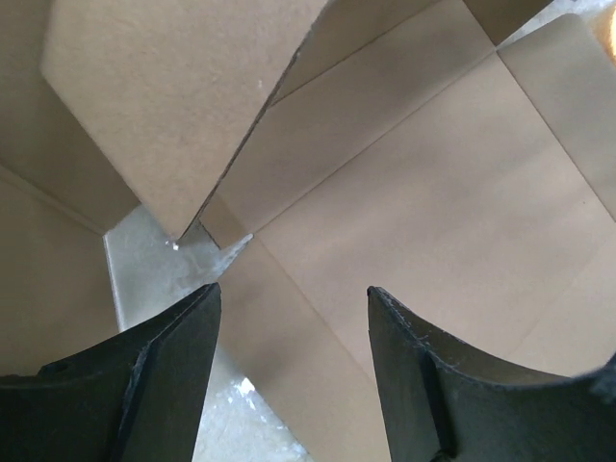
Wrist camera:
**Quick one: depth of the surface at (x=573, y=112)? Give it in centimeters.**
32.3 cm

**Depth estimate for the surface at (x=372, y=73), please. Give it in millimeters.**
272 mm

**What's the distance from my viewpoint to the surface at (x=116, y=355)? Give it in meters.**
0.081 m

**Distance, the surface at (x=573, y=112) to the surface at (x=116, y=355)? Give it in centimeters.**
38.4 cm

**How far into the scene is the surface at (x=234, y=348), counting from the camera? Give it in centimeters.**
22.0 cm

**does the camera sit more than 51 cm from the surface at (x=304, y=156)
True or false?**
False

